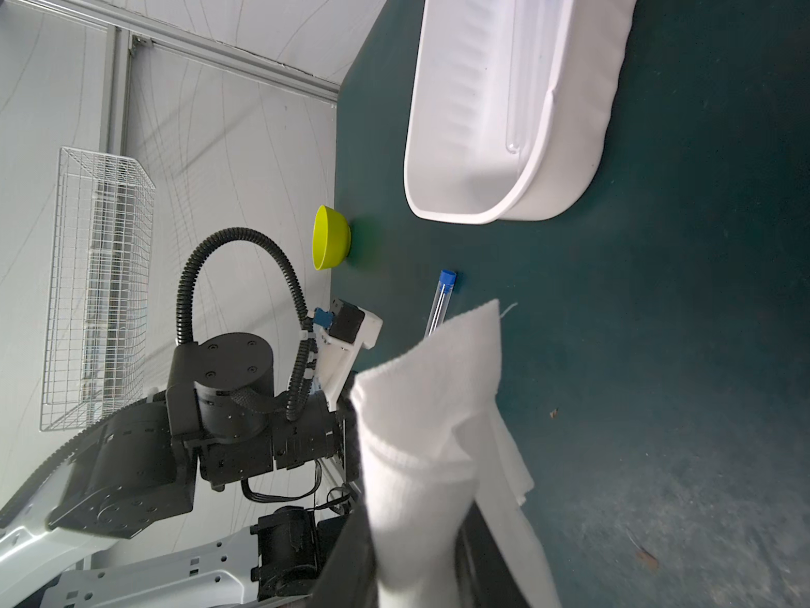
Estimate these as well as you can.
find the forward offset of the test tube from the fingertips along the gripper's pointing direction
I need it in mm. Looks like 253 millimetres.
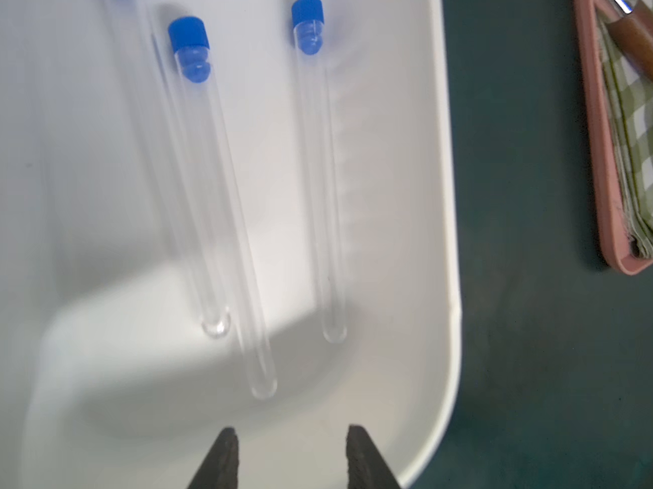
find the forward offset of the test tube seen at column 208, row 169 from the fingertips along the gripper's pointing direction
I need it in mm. Looks like 94 millimetres.
